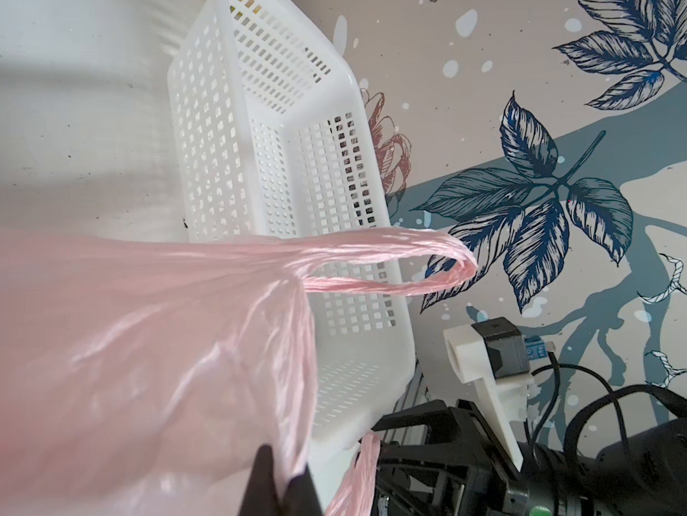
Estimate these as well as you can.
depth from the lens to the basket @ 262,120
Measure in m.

about 0.439 meters

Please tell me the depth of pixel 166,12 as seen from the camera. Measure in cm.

about 33.3 centimeters

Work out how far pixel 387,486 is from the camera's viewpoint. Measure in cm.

about 29.2 centimeters

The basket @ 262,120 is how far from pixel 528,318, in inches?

about 21.7 inches

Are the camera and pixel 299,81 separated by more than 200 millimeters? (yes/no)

yes

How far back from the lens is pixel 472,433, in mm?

about 308 millimeters

